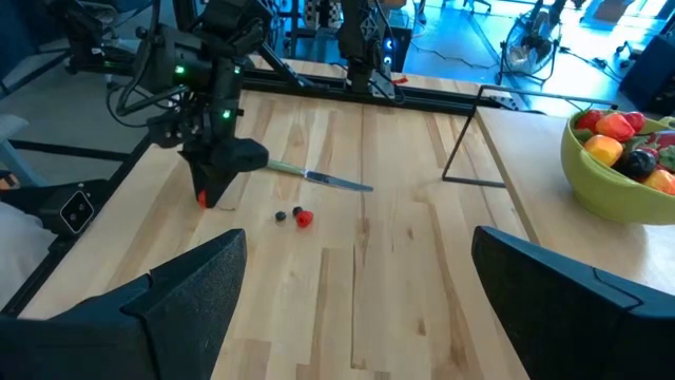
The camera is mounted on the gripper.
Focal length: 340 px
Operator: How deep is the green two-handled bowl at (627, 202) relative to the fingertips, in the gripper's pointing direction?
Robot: 18.1 cm
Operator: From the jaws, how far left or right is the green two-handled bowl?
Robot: Right 24.7 cm
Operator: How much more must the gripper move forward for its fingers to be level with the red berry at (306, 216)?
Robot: 35.3 cm
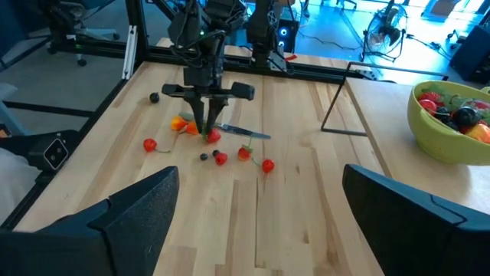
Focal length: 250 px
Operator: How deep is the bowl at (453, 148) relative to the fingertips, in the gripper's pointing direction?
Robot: 18.1 cm
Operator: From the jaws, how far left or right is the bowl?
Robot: Right 24.5 cm
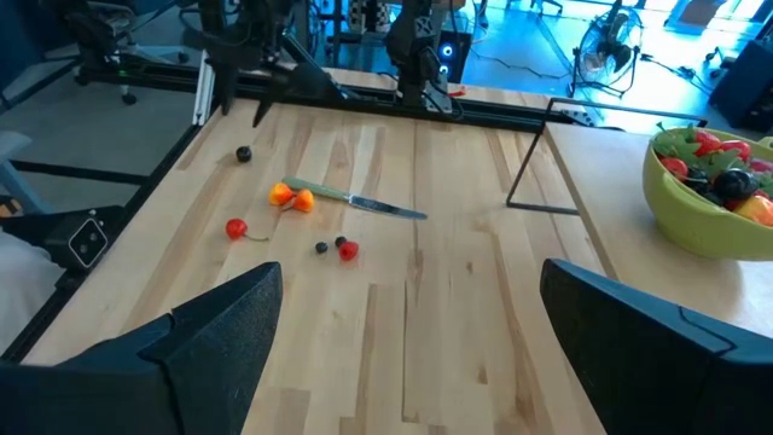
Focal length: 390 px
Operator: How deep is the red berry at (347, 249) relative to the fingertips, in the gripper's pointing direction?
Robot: 34.8 cm
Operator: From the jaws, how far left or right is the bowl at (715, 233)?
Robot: Right 24.5 cm
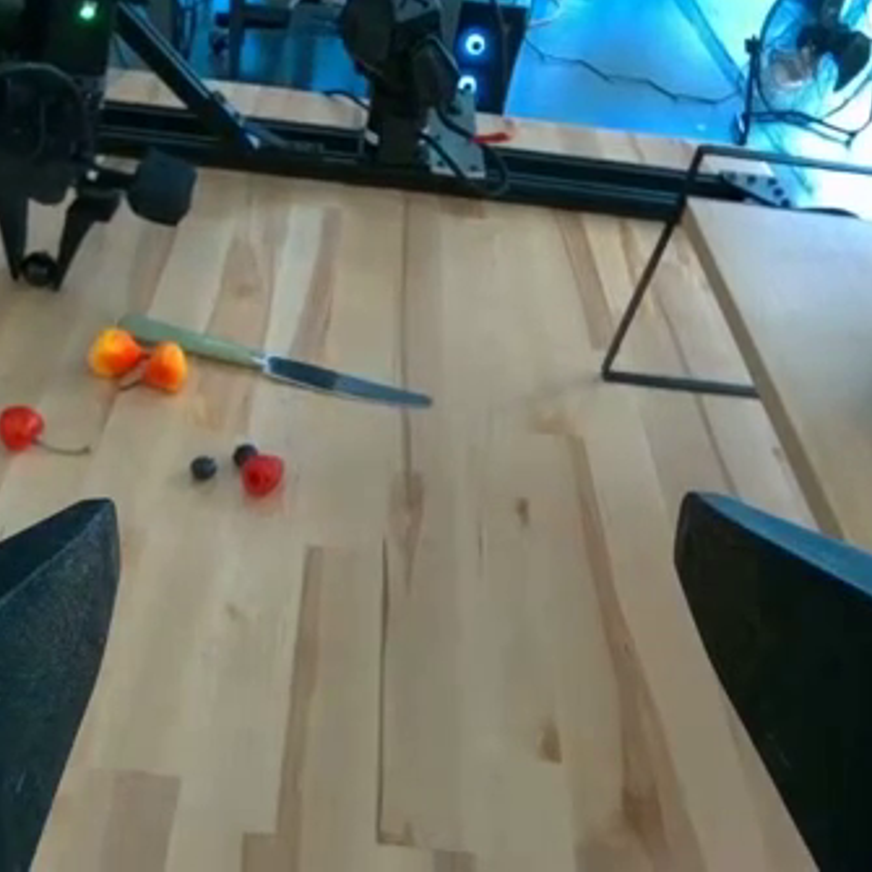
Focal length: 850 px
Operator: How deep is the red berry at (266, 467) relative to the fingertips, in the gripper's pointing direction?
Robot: 35.2 cm
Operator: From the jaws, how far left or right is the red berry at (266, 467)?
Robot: Left 5.3 cm
